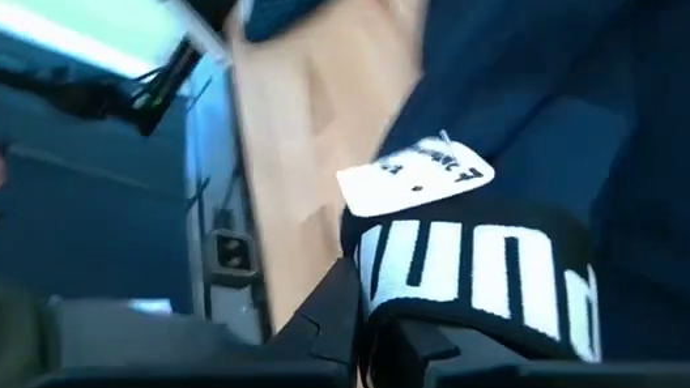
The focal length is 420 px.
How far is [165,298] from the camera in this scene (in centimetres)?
221.8

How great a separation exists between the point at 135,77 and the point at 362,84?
55.5cm

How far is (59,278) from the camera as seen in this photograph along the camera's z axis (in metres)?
1.942

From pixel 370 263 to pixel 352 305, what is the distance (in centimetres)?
1.9

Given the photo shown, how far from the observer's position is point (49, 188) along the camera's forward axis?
2.118 m

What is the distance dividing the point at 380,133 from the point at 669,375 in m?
0.309

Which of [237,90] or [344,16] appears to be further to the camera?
[237,90]

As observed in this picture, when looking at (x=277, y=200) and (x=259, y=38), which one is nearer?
(x=277, y=200)

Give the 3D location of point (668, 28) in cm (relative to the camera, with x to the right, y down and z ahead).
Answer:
(15.0, -7.7, 20.7)

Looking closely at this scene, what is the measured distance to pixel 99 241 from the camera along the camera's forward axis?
7.079 feet

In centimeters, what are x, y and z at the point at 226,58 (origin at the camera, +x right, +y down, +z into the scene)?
(-17.0, -19.4, 60.1)

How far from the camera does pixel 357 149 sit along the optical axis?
0.354m

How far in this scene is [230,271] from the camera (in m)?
0.372

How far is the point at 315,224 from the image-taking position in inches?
14.40

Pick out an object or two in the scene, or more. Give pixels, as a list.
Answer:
- white tag (413,175)

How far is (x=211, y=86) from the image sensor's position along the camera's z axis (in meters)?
0.621

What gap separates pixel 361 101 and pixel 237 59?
0.289 metres
